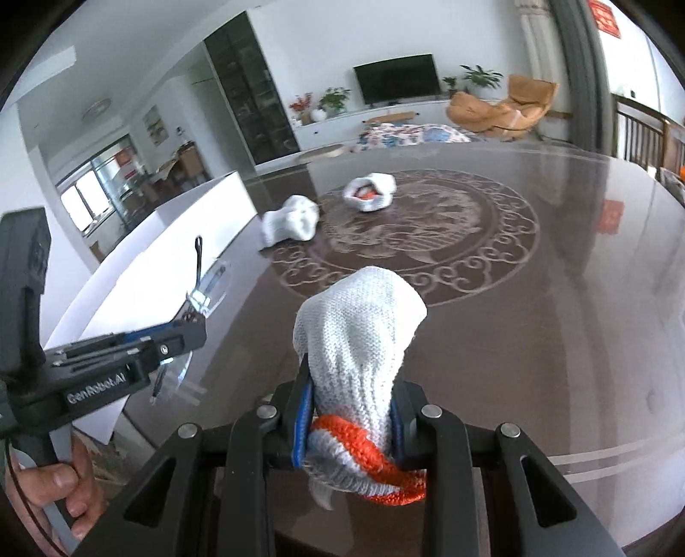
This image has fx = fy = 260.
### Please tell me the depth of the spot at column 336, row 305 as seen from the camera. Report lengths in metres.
Approximately 0.11 m.

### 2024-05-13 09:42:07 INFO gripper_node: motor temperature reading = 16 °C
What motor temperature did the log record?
The log recorded a motor temperature of 16 °C.

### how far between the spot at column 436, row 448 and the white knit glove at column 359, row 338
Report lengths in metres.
~0.05 m

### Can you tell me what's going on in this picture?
A black gripper holds a white knit glove with an orange cuff over a shiny round table, with more knit items, a white box and a bright living room beyond.

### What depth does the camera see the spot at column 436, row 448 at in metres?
Roughly 0.06 m.

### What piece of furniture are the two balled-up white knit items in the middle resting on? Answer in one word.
Table

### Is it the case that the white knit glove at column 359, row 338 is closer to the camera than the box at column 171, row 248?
Yes

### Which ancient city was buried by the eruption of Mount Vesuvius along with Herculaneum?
Pompeii

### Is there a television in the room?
Yes, there is a black television by the far wall.

